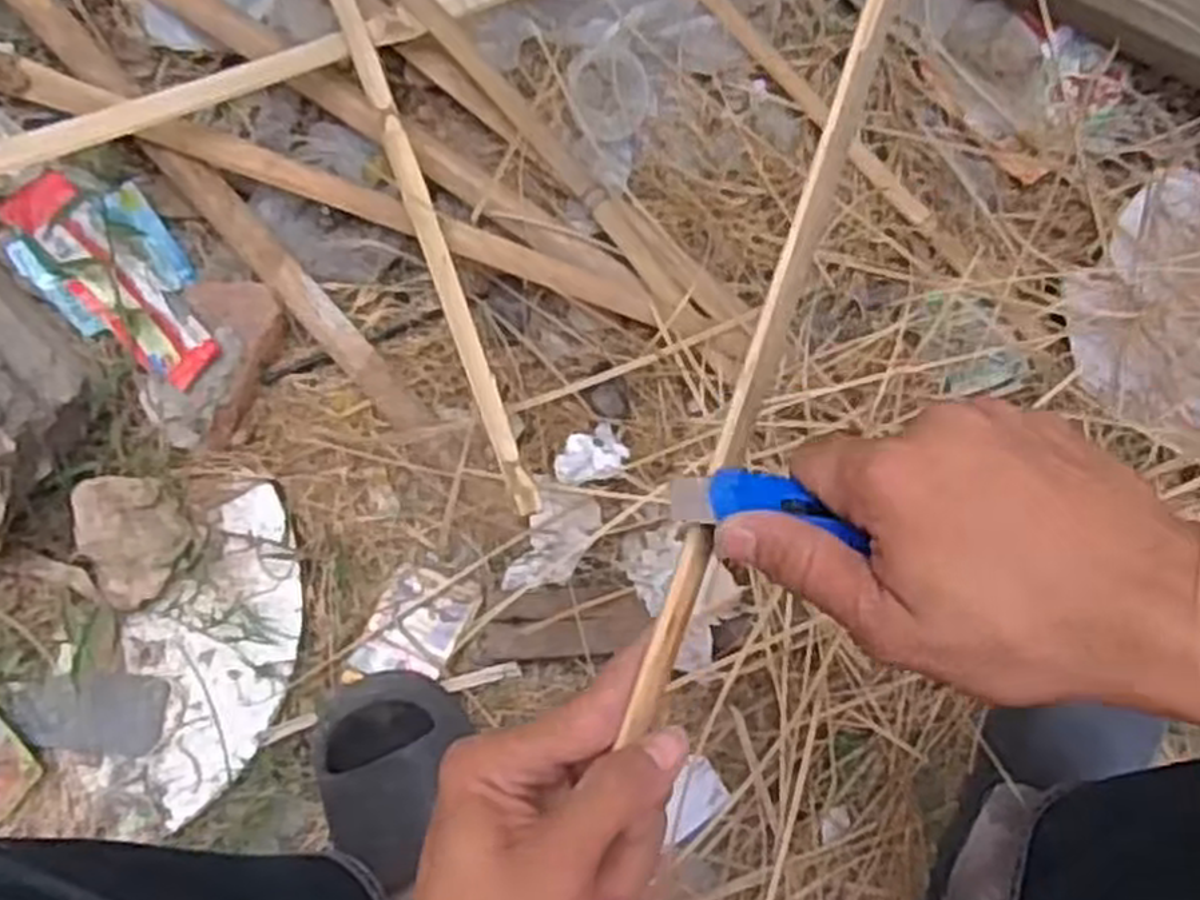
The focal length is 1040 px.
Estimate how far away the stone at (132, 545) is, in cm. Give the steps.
Endpoints: (131, 475), (131, 614)
Actual size ≈ 10.5 cm
Size in pixels = 614 − 475 = 139 px
Depth = focal length × actual size / size in pixels = 1040 × 10.5 / 139 = 78.6 cm
